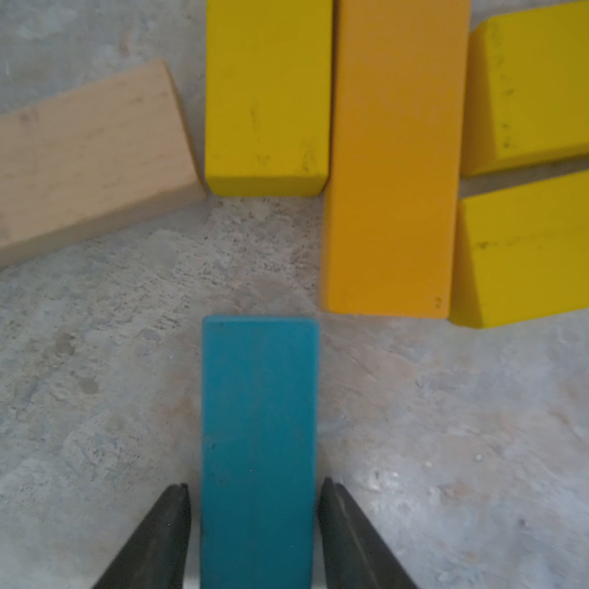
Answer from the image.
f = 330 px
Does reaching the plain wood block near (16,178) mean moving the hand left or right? Going by the photo, left.
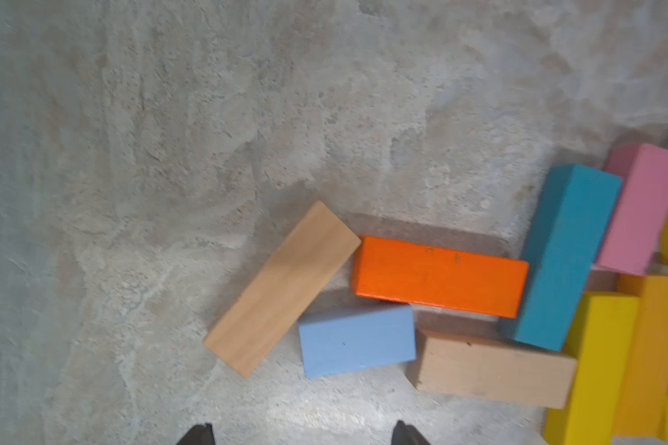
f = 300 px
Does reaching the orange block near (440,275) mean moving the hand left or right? Going by the photo, right.
